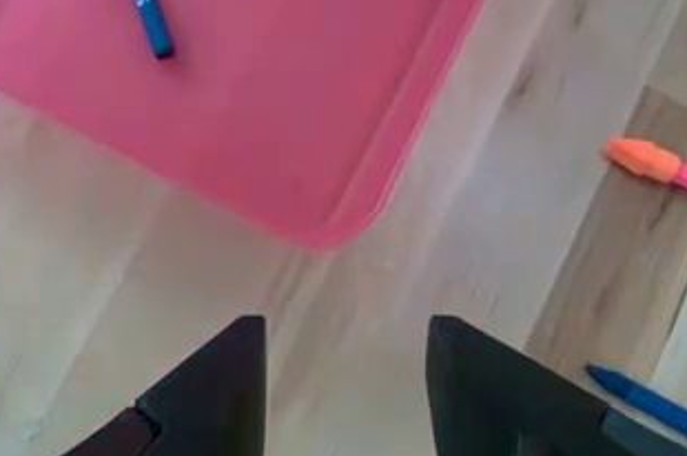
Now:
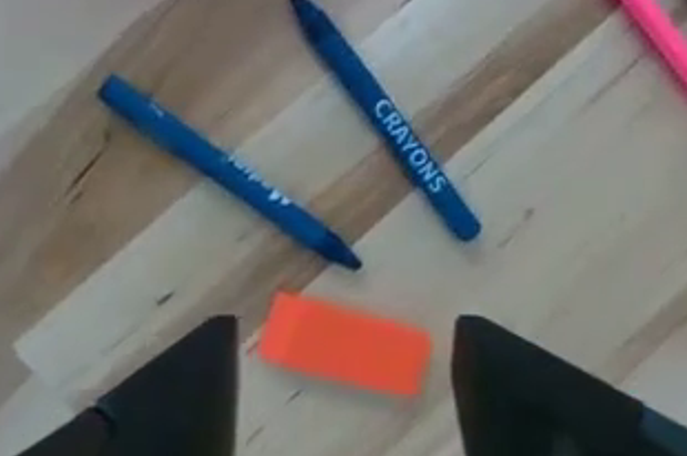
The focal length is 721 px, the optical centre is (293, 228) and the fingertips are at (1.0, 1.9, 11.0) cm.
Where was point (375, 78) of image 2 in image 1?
[676, 403]
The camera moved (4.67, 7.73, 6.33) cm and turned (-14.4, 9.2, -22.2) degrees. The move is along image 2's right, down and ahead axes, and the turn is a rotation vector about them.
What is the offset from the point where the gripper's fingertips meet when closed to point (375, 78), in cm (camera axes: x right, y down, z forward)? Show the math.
Same point in image 1: (676, 403)
Lens distortion: small
With the camera's turn undone = (676, 403) rotated by (14.4, -9.2, 22.2) degrees = (476, 314)
Disparity in y = 314 − 78 = 236 px
Pixels from centre = 314 − 228 = 86 px
Depth = (focal length × move down − pixels from centre × move ahead) / disparity = (721 × 7.73 − 86 × 6.33) / 236 = (5573.33 − 544.38) / 236 = 5028.95 / 236 = 21.3 cm
Right of the camera = (x − centre x) × depth / focal length = (375 − 293) × 21.3 / 721 = 2.4 cm
Down from the camera = (y − centre y) × depth / focal length = (78 − 228) × 21.3 / 721 = -4.4 cm
From the fingertips = (right, down, depth) − fingertips = (2.4, -4.4, 21.3) − (1.0, 1.9, 11.0) = (1.4, -6.3, 10.3) cm
Would the fingertips close on that exact spot? no
